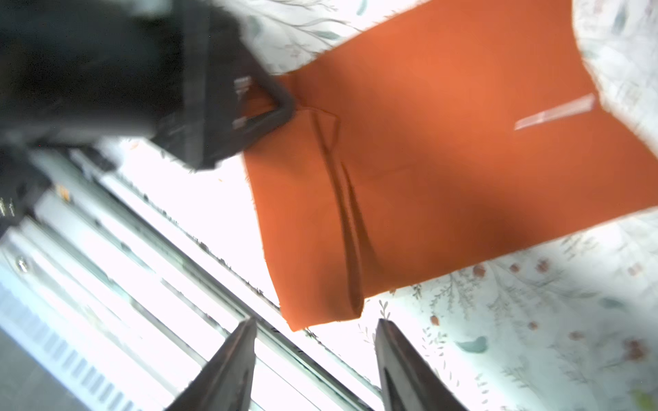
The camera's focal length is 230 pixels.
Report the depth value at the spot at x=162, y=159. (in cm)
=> 22.2
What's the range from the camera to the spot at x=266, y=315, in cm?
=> 20.9
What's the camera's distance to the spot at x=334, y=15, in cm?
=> 23.4
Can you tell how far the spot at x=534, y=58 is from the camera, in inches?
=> 8.6
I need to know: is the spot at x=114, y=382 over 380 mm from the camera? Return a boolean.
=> False
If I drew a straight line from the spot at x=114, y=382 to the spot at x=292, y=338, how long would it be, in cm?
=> 15.9
